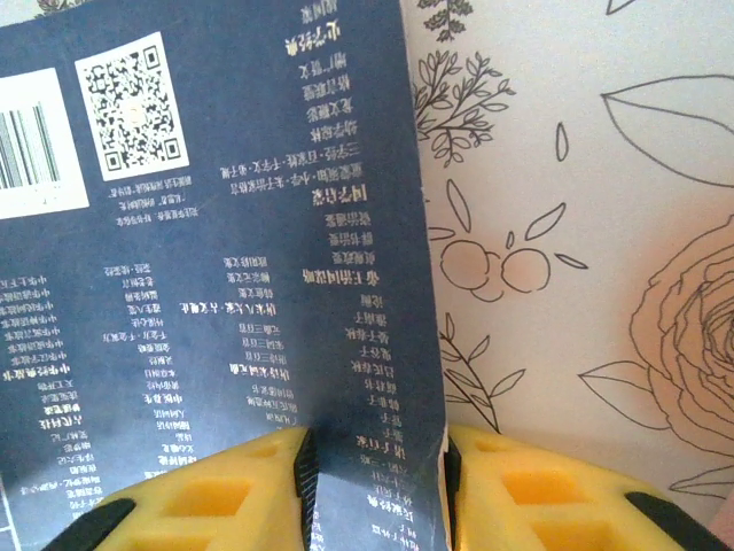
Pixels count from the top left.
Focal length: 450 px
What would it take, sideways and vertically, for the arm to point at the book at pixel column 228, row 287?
Left 3.1 cm, up 2.9 cm
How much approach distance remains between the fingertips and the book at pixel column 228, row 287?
1.6 cm
